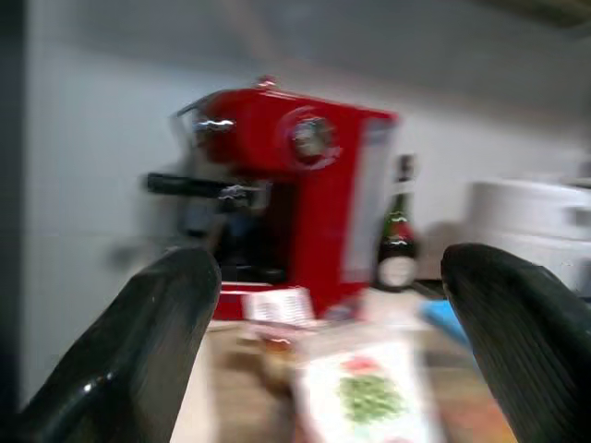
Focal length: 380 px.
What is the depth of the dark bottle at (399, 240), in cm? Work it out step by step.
Physical size ≈ 23.3 cm
Edge pixels: (392, 291), (412, 156)
Size in pixels = √((412 − 392)² + (291 − 156)²) = 136 px
Depth = focal length × physical size ÷ size in pixels = 380 × 23.3 ÷ 136 = 65.1 cm
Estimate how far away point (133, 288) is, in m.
0.070
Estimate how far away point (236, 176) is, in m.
0.459
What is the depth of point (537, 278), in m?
0.070
